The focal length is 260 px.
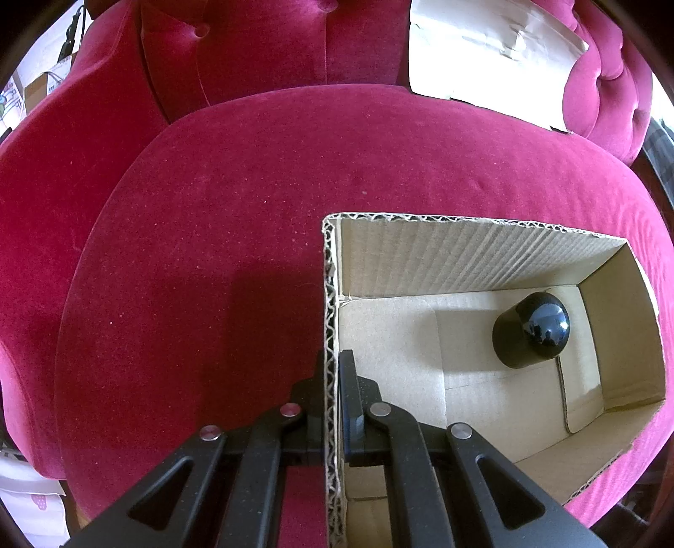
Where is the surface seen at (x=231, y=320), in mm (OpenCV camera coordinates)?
(-77, 29, 179)

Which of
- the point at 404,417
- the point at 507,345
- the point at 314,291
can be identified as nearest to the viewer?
the point at 404,417

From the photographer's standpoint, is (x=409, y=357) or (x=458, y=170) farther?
(x=458, y=170)

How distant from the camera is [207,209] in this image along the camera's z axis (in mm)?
229

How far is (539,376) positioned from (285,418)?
0.567 ft

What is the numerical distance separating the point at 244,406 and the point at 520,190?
1.023 feet

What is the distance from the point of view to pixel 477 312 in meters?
0.15

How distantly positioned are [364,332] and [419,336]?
0.03m

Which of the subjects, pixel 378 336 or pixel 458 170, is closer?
pixel 378 336

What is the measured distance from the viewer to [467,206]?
20.0 cm

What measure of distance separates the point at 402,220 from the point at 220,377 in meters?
0.16

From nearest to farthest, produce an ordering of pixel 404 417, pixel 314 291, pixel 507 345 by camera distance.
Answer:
pixel 404 417 → pixel 507 345 → pixel 314 291

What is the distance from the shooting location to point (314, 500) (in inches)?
4.93

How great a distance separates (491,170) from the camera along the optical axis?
21.7cm

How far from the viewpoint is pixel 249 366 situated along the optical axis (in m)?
0.17

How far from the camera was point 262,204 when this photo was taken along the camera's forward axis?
22.0 cm

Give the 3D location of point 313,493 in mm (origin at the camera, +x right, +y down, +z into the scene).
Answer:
(-15, 141, 128)

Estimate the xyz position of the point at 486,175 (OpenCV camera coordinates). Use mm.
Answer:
(153, -106, 213)

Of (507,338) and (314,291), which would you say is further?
(314,291)

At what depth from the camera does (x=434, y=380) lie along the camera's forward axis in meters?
0.14

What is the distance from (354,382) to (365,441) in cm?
2.6

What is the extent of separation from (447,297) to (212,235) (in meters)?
0.20

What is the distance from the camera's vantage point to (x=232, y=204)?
22.5cm
